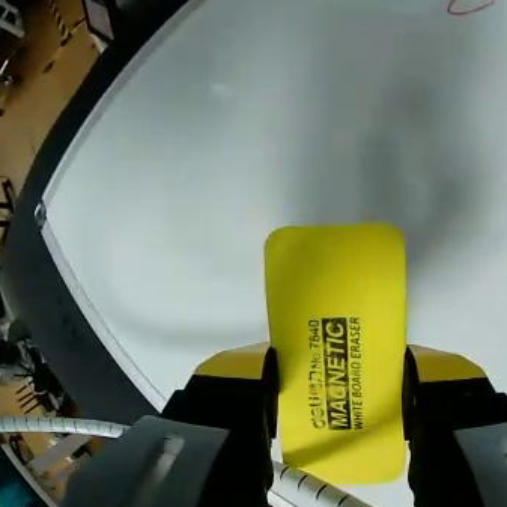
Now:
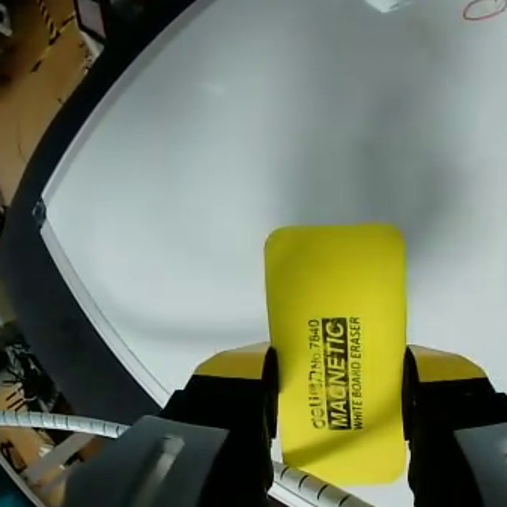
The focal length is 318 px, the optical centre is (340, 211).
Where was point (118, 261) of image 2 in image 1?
[114, 261]
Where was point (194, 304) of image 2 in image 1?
[186, 305]
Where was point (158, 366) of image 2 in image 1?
[155, 372]
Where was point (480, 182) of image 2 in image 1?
[479, 184]
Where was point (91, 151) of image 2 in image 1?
[89, 152]
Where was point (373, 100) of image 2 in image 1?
[366, 98]
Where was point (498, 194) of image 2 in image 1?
[499, 197]
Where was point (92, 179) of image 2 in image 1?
[90, 180]
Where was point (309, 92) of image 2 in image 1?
[300, 91]
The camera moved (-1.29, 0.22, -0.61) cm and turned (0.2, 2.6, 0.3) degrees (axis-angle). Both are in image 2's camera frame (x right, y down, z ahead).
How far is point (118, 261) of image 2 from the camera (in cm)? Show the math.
Match in image 1: (114, 261)
Lens distortion: too large to triangulate
Depth by eye ≈ 17.9 cm
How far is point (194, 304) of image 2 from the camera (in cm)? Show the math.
Match in image 1: (186, 305)
Lens distortion: too large to triangulate
Depth by eye ≈ 17.6 cm
